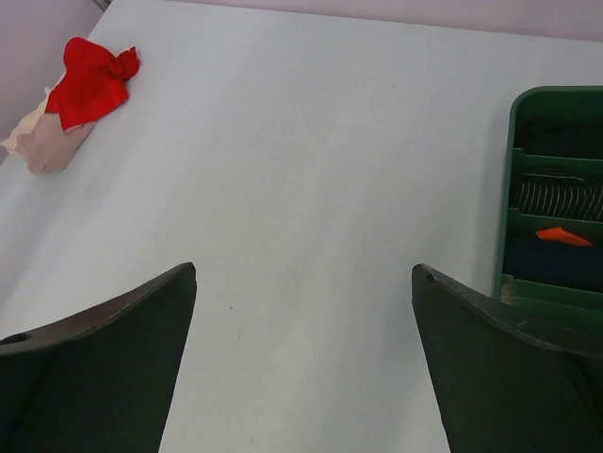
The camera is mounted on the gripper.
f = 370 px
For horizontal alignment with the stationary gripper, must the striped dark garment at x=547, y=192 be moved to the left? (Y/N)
Y.
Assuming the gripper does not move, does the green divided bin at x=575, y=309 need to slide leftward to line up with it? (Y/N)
Y.
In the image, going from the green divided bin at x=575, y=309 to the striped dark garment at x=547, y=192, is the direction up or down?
Up.
